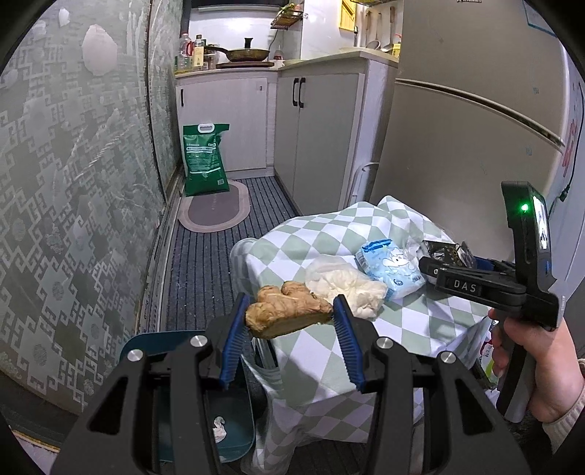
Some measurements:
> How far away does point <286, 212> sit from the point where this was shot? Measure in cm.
About 113.3 centimeters
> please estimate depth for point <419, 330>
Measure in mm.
About 174 millimeters
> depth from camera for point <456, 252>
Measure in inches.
About 8.4 inches
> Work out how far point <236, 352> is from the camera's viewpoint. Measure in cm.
About 8.5 centimeters
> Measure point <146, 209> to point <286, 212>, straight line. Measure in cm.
About 67.8 centimeters
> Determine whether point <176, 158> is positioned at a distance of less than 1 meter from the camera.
No
